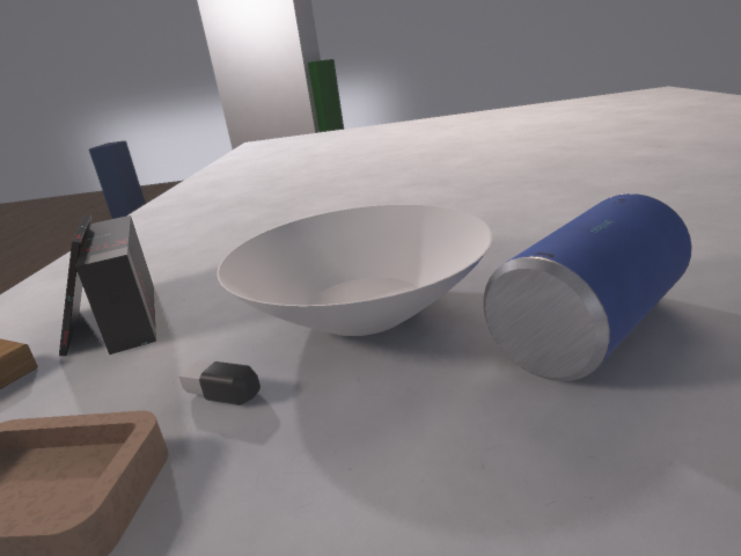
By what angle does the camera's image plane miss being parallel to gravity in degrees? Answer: 23°
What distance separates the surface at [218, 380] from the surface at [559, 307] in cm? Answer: 17.6 centimeters
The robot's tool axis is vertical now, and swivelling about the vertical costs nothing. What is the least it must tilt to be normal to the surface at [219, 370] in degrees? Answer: 2°
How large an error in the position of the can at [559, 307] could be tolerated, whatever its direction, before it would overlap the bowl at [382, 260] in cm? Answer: 1.6 centimeters
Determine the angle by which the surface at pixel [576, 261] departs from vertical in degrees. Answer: 67°
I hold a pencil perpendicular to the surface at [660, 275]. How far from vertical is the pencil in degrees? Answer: 80°
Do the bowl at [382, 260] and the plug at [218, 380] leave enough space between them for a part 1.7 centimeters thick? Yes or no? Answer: yes
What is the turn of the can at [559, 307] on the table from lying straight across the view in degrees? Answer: 45°
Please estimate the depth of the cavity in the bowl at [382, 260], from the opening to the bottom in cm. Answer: 4.3 centimeters
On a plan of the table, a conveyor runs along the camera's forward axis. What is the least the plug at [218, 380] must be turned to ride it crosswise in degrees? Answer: 22°
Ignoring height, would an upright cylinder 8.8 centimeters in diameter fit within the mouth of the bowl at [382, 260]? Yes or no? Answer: yes
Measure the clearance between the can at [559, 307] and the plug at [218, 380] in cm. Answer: 12.6 centimeters
